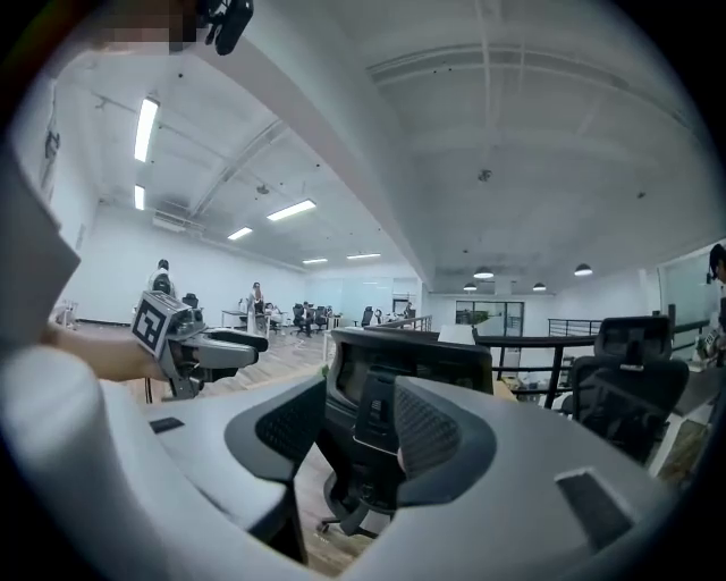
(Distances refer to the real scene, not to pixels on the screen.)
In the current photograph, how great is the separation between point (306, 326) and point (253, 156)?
5.047m

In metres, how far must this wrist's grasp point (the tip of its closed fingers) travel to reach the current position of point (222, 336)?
0.254

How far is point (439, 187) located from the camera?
2.854m

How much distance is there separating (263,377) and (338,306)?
3842 millimetres

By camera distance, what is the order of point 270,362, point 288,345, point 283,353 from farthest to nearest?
point 288,345
point 283,353
point 270,362

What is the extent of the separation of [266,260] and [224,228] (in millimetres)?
2032

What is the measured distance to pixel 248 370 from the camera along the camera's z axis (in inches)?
92.51

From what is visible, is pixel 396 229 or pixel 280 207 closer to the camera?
pixel 396 229

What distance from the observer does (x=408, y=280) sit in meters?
5.479

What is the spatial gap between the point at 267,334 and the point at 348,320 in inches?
104.37

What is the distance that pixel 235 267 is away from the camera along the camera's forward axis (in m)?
5.293

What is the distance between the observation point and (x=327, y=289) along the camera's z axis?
6165mm

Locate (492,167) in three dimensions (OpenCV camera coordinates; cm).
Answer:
(217.8, -200.8, 208.4)

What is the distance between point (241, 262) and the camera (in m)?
5.473

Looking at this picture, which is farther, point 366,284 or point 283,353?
point 366,284

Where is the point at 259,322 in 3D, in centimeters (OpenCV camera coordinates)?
(-271.3, 92.9, 406.0)

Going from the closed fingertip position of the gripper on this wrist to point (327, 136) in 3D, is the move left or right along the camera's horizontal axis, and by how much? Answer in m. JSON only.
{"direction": "left", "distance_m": 0.204}

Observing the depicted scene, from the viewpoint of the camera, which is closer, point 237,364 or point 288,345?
point 237,364

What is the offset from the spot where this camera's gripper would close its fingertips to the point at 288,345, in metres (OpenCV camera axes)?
(-1.995, 1.525, 4.206)

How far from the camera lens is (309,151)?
233.0 centimetres

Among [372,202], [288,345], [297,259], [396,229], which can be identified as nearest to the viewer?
[372,202]

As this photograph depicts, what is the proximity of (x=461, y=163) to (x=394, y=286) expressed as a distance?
3937mm

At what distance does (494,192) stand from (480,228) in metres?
1.493

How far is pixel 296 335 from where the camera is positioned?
5.722 m

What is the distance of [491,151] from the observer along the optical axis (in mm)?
1799

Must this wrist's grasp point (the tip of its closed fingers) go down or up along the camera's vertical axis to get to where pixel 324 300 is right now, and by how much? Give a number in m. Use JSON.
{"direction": "down", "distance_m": 0.405}

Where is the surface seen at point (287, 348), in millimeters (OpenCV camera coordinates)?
(-1875, 1541, 3958)
